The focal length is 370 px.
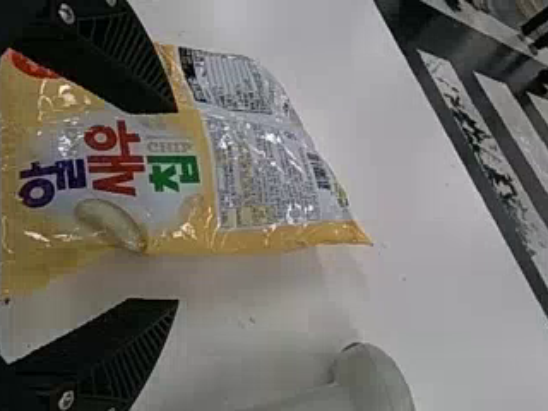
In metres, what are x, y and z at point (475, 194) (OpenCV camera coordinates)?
(0.275, -0.015, 0.485)

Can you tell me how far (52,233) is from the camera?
19.4 cm

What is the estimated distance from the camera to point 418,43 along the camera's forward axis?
2.728 m

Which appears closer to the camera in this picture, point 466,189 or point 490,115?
point 466,189

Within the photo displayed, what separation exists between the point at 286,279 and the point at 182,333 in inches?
3.44

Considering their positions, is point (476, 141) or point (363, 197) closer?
point (363, 197)

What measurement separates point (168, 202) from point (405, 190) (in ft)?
0.949

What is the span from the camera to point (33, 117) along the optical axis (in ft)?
0.671

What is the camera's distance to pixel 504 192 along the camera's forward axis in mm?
2186

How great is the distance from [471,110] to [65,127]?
291.3 centimetres

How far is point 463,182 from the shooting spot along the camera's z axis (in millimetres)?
484

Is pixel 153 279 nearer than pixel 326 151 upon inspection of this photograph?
Yes

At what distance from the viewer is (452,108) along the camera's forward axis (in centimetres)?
244.2

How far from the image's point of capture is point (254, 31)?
1.447 ft

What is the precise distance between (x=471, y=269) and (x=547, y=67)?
5601 mm

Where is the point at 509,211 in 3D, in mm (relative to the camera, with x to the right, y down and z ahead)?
(1412, 37, 2101)

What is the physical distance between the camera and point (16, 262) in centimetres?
19.1
